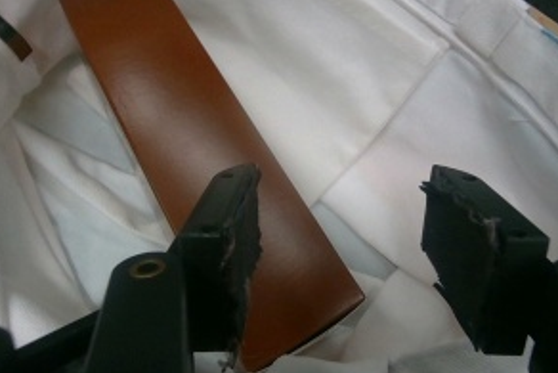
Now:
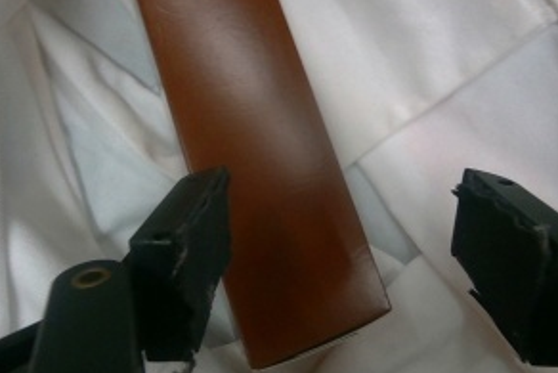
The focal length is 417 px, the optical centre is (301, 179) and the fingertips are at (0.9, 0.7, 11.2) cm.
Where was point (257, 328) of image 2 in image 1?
[251, 334]
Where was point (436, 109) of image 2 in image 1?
[378, 140]
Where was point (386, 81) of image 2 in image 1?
[330, 126]
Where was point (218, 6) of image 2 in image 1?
[170, 83]
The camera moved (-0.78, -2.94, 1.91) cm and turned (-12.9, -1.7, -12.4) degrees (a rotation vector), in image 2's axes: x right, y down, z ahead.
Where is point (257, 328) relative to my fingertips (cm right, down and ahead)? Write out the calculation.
Match in image 1: (251, 334)
Lens distortion: small
Corrected for the turn = (251, 334) rotated by (12.9, 1.7, 12.4) degrees = (245, 222)
Shift in y = 222 - 328 = -106 px
Pixels from centre = 222 - 179 = 43 px
Depth = (focal length * move down - pixels from centre * move ahead) / shift = (417 * (-2.94) - 43 * 1.91) / (-106) = (-1225.98 - 82.13) / (-106) = -1308.11 / (-106) = 12.3 cm
Right of the camera = (x - centre x) * depth / focal length = (257 - 301) * 12.3 / 417 = -1.3 cm
Down from the camera = (y - centre y) * depth / focal length = (328 - 179) * 12.3 / 417 = 4.4 cm
From the fingertips = (right, down, depth) - fingertips = (-1.3, 4.4, 12.3) - (0.9, 0.7, 11.2) = (-2.2, 3.7, 1.1) cm
Between the fingers? no
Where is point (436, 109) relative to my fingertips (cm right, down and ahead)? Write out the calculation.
Match in image 1: (378, 140)
Lens distortion: small
Corrected for the turn = (378, 140) rotated by (12.9, 1.7, 12.4) degrees = (412, 62)
Shift in y = 62 - 109 = -47 px
Pixels from centre = 62 - 179 = -117 px
Depth = (focal length * move down - pixels from centre * move ahead) / shift = (417 * (-2.94) - (-117) * 1.91) / (-47) = (-1225.98 - (-223.47)) / (-47) = -1002.51 / (-47) = 21.3 cm
Right of the camera = (x - centre x) * depth / focal length = (436 - 301) * 21.3 / 417 = 6.9 cm
Down from the camera = (y - centre y) * depth / focal length = (109 - 179) * 21.3 / 417 = -3.6 cm
From the fingertips = (right, down, depth) - fingertips = (6.9, -3.6, 21.3) - (0.9, 0.7, 11.2) = (6.0, -4.3, 10.1) cm
Between the fingers? no
